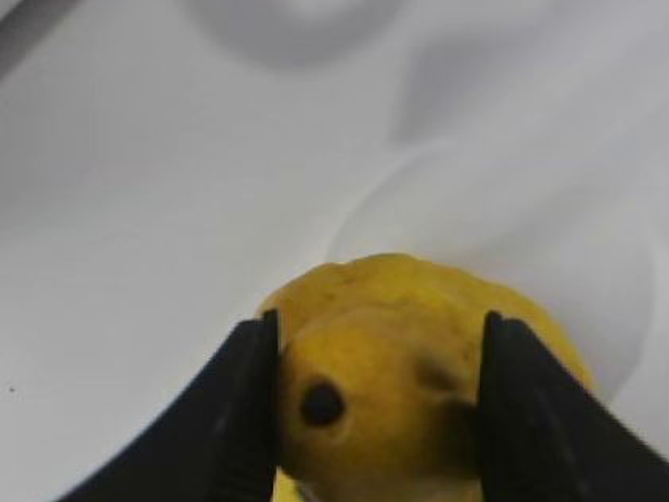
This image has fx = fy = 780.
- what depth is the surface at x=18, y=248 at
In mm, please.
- around 220 millimetres
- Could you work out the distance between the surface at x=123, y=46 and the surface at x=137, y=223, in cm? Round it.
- around 5 centimetres
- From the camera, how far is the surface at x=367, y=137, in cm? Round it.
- around 21 centimetres
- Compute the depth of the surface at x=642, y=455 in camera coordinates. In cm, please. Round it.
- around 8 centimetres
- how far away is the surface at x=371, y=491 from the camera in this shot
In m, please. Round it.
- around 0.11 metres
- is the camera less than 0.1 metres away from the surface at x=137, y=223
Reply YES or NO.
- NO
